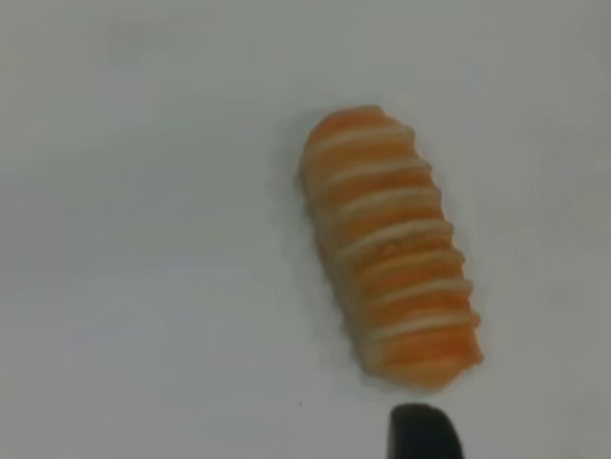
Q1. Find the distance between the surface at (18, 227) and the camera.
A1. 0.496 metres, roughly.

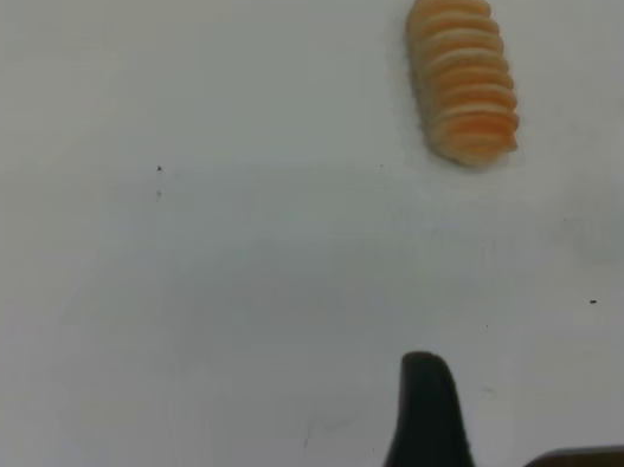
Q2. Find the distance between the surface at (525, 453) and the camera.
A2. 0.411 metres, roughly.

